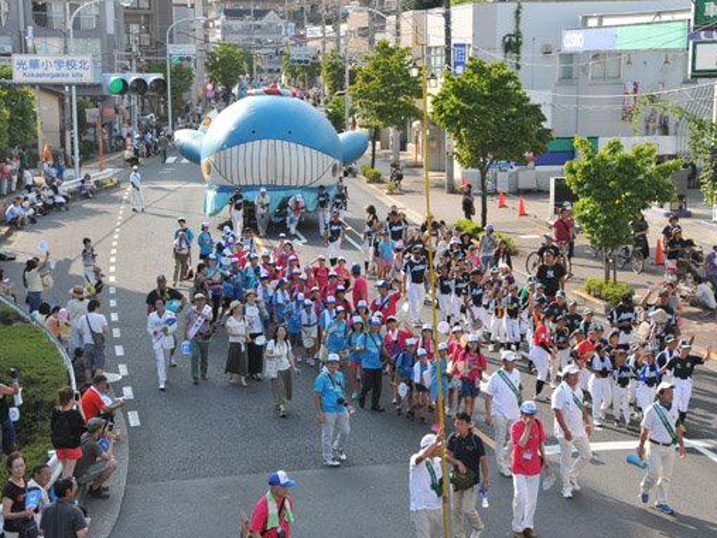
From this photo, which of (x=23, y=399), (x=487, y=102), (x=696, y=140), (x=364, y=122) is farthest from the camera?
(x=364, y=122)

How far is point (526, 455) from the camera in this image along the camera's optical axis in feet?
39.8

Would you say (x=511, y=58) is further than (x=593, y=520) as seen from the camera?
Yes

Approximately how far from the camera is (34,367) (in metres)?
16.2

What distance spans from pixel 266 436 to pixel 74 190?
1113 inches

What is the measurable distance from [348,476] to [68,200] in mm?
27623

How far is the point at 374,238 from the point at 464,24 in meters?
22.0

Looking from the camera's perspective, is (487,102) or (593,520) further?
(487,102)

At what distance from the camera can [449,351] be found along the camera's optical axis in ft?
54.4

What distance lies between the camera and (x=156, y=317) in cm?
1807

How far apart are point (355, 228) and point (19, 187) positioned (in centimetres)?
1595

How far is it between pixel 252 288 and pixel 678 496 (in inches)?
385

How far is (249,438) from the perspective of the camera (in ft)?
52.0

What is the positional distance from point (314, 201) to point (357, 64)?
105ft

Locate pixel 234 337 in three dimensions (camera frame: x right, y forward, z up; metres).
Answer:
(-2.02, 18.07, -1.11)

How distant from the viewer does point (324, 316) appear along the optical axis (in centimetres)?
1874

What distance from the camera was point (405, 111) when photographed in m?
49.2

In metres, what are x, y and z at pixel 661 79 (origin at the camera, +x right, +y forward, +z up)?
(12.42, 45.60, 7.75)

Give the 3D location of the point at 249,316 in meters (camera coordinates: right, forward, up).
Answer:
(-1.81, 18.48, -0.79)

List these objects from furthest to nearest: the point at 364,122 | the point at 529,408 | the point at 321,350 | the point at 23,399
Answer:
the point at 364,122 > the point at 321,350 > the point at 23,399 > the point at 529,408

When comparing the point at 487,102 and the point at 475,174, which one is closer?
the point at 487,102

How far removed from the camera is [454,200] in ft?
137

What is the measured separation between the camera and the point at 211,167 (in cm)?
3310
